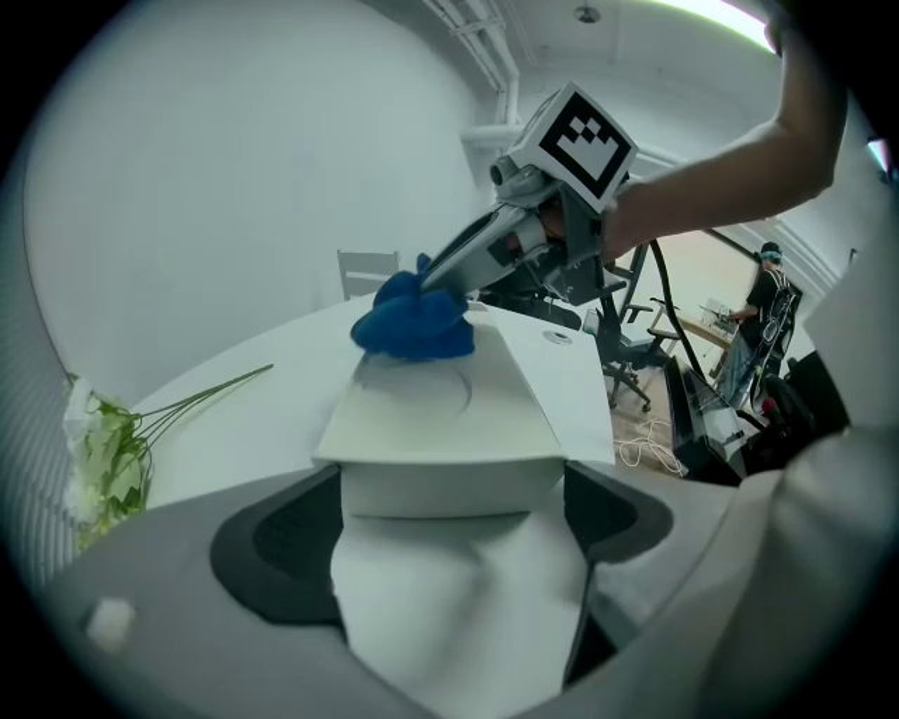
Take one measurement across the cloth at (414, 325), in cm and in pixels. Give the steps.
Physical size: about 8.2 cm
Edge pixels: (381, 288), (444, 359)
Size in pixels = sqrt((444 - 381)^2 + (359 - 288)^2) = 95 px
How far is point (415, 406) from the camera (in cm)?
13.1
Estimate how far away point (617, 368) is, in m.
1.511
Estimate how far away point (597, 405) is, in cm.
26.0
